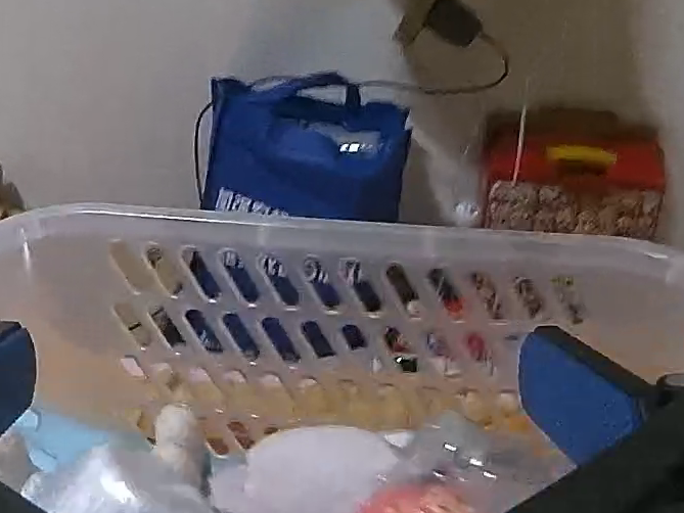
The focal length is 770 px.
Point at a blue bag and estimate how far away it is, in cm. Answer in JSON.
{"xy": [304, 147], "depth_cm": 91.1}
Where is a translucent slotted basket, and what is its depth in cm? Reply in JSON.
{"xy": [646, 274], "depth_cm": 26.2}
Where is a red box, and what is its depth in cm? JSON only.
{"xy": [576, 171], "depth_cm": 98.0}
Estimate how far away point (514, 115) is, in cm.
100.4
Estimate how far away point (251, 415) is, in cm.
31.0
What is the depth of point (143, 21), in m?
1.018
